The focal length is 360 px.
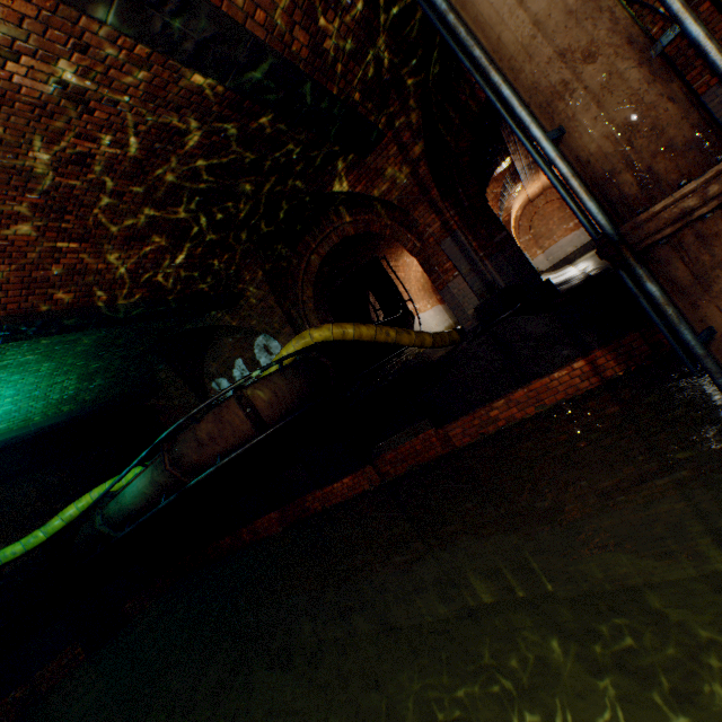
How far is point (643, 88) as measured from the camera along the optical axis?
282cm

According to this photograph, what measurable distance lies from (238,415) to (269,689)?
849 cm

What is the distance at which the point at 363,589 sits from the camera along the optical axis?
27.3 feet

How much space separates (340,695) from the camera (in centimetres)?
805

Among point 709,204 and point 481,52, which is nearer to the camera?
point 709,204

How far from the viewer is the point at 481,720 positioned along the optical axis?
5891 mm

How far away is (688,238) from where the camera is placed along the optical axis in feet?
9.53

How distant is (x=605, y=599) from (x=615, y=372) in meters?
3.65

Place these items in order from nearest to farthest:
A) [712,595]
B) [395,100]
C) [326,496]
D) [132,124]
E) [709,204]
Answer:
[709,204] → [132,124] → [712,595] → [395,100] → [326,496]

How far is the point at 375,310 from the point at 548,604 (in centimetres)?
999

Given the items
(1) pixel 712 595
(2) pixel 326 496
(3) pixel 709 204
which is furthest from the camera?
(2) pixel 326 496

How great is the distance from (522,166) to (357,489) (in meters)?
14.7

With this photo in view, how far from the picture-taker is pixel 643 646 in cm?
516

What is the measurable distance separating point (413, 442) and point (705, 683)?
4788 mm

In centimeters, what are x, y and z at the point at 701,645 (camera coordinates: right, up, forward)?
(450, -377, 477)

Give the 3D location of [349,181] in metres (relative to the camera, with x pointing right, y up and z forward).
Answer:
(-0.24, 3.67, 7.37)

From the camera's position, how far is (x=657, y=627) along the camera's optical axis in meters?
5.18

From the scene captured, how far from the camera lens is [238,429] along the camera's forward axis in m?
6.66

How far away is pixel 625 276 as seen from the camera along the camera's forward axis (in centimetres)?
393

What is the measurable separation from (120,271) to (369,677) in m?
9.65

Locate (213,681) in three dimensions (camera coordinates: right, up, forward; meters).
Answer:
(-4.45, -9.71, 10.92)

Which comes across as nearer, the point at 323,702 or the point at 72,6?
the point at 72,6

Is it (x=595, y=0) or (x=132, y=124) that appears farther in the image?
(x=132, y=124)
